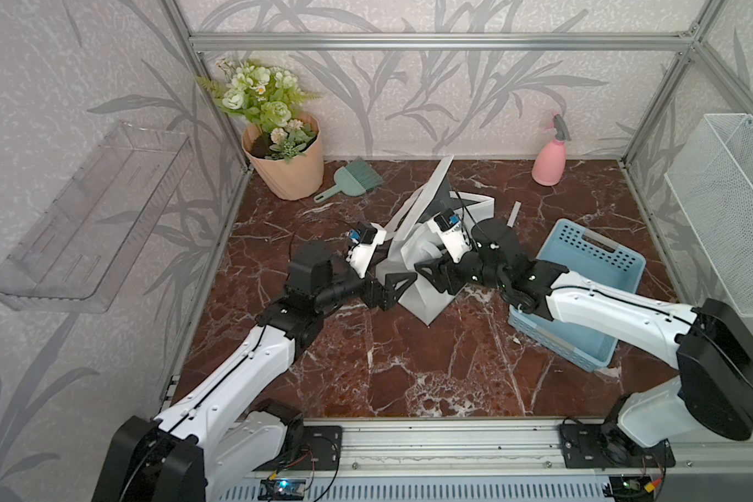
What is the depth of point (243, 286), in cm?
96.8
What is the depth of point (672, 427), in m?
0.551
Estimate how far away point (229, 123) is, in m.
1.137
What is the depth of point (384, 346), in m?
0.878
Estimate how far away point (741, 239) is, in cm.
80.9
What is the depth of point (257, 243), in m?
1.048
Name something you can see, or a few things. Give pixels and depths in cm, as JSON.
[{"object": "beige ribbed flower pot", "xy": [301, 178], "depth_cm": 103.7}, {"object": "right circuit board with wires", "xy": [626, 489], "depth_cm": 77.6}, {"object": "green circuit board", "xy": [270, 490], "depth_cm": 71.2}, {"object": "artificial green white plant", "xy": [270, 111], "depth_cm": 93.2}]
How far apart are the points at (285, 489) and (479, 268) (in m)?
0.523
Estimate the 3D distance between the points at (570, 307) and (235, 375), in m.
0.447
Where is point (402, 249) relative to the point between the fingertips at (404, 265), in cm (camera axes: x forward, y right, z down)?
-2.5, -0.2, -3.4
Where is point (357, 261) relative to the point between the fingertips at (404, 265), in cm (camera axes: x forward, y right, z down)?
-7.7, -7.9, -2.0
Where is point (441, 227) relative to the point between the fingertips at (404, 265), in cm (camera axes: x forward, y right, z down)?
-6.3, 6.9, -7.9
